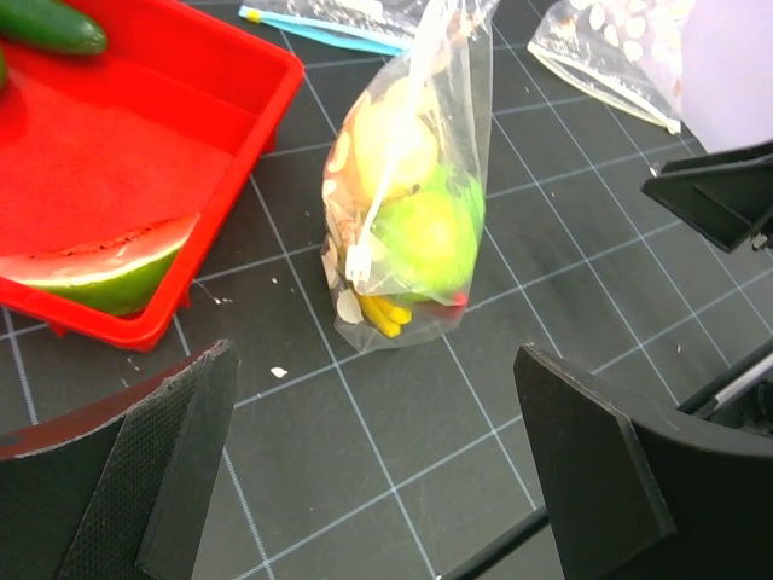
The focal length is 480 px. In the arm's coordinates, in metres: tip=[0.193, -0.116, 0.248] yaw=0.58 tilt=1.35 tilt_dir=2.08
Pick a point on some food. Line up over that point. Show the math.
Food: at (114, 277)
Spot straight below the gripper: (288, 455)
Offset right in the picture ≈ -0.134 m
Offset up in the picture ≈ 0.104 m
Picture right, in the arm's axes = (cos(yaw), sin(yaw)) = (cos(0.58), sin(0.58)) = (0.836, 0.548)
Picture up, in the arm's axes = (-sin(yaw), cos(yaw)) = (-0.548, 0.836)
Move = offset right × picture right + offset up × picture up = -0.134 × (0.836, 0.548) + 0.104 × (-0.548, 0.836) = (-0.169, 0.014) m
Target = tip + move = (0.193, -0.116) + (-0.169, 0.014) = (0.024, -0.102) m
Length of the move = √((-0.169)² + 0.014²) = 0.170 m
Lined up before moving (within 0.02 m)? 0.170 ≥ 0.02, so no
